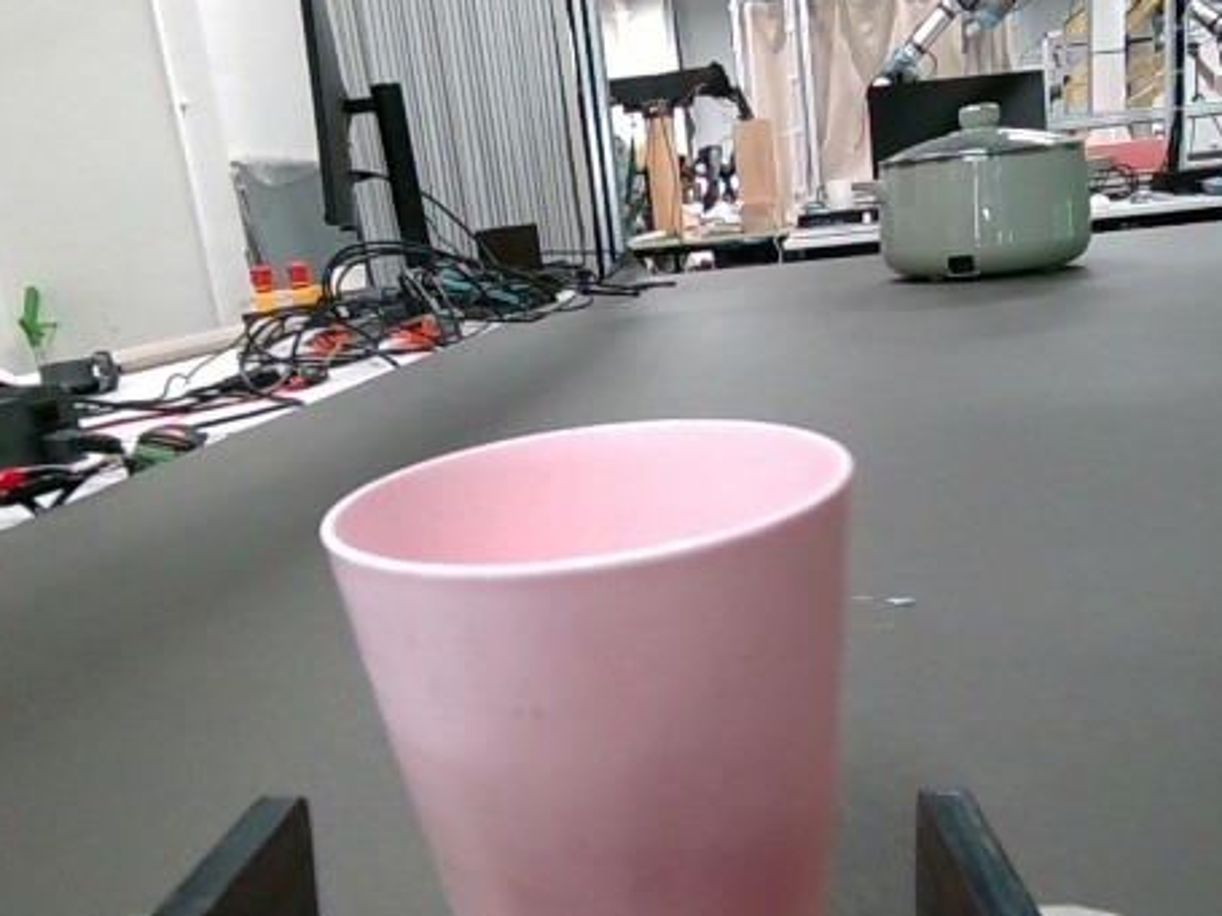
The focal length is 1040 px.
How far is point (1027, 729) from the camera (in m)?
0.228
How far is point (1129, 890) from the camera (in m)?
0.174
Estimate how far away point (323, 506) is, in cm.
50.4
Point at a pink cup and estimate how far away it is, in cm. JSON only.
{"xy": [600, 611], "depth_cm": 11.9}
